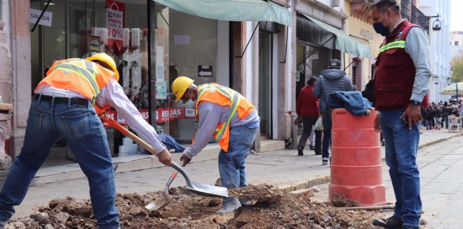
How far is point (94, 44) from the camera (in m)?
10.62
